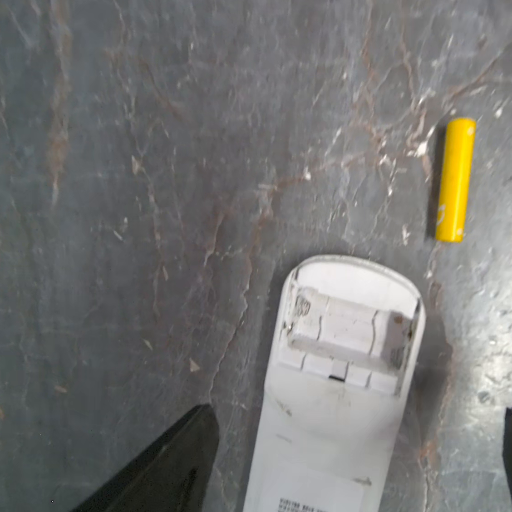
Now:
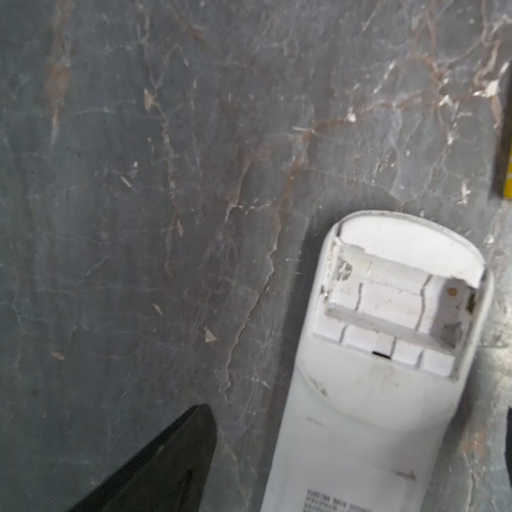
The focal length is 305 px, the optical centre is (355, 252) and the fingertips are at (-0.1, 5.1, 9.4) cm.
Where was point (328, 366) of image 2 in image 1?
[291, 391]
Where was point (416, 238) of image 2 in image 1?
[360, 279]
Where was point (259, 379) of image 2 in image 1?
[238, 403]
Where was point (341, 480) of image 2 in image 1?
[308, 488]
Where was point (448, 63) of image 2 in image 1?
[385, 129]
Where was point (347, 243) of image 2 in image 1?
[303, 285]
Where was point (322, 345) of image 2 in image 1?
[286, 372]
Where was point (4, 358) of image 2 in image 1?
[12, 393]
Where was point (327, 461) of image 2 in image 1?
[295, 472]
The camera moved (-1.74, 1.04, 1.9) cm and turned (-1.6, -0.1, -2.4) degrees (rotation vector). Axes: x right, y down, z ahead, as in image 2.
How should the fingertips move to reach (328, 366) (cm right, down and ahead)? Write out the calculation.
In image 1: (291, 391)
Lens distortion: small
With the camera's turn undone = (291, 391) rotated by (1.6, 0.1, 2.4) degrees = (287, 378)
Shift in x = 287 − 328 = -41 px
Pixels from centre = 287 − 355 = -68 px
Depth = (focal length × move right − pixels from centre × move ahead) / shift = (305 × (-1.74) − (-68) × 1.9) / (-41) = (-530.7 − (-129.2)) / (-41) = -401.5 / (-41) = 9.8 cm
Right of the camera ≈ -0.9 cm
Down from the camera ≈ 3.4 cm
From the fingertips = (right, down, depth) − fingertips = (-0.9, 3.4, 9.8) − (-0.1, 5.1, 9.4) = (-0.8, -1.7, 0.4) cm
Between the fingers? maybe
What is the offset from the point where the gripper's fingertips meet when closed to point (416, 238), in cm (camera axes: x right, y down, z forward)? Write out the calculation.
In image 1: (360, 279)
Lens distortion: small
With the camera's turn undone = (360, 279) rotated by (1.6, 0.1, 2.4) degrees = (360, 271)
Shift in x = 360 − 416 = -56 px
Pixels from centre = 360 − 355 = 5 px
Depth = (focal length × move right − pixels from centre × move ahead) / shift = (305 × (-1.74) − 5 × 1.9) / (-56) = (-530.7 − 9.5) / (-56) = -540.2 / (-56) = 9.6 cm
Right of the camera = (x − centre x) × depth / focal length = (416 − 355) × 9.6 / 305 = 1.9 cm
Down from the camera = (y − centre y) × depth / focal length = (238 − 252) × 9.6 / 305 = -0.4 cm
From the fingertips = (right, down, depth) − fingertips = (1.9, -0.4, 9.6) − (-0.1, 5.1, 9.4) = (2.0, -5.5, 0.2) cm
Between the fingers? no
